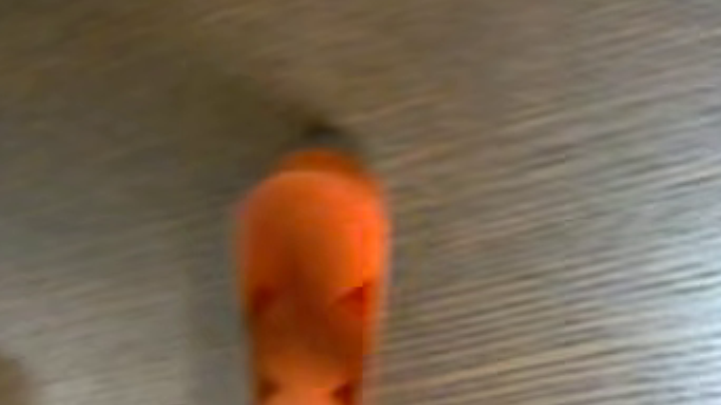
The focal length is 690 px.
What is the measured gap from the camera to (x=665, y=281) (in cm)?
10.9

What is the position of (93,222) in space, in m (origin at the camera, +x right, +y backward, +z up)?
(-0.045, -0.112, -0.003)

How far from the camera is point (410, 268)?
11.1cm

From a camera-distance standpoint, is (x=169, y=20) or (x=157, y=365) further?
(x=157, y=365)

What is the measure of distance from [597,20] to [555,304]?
0.144ft

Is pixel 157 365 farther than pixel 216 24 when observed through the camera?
Yes

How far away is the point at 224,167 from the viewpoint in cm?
10.7

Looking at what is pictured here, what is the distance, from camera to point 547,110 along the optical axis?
0.101 meters

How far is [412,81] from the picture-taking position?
3.95 inches

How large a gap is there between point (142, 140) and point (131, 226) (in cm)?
1.6

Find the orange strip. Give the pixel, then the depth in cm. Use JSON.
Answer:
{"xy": [315, 344], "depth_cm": 9.2}

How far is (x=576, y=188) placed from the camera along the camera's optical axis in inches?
4.12

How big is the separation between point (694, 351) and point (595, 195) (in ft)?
0.103

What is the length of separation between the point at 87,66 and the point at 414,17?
50 millimetres

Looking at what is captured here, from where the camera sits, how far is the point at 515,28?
9.7 centimetres

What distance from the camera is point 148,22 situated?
0.099 meters

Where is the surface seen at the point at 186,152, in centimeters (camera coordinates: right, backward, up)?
(-2.8, -10.6, 0.8)
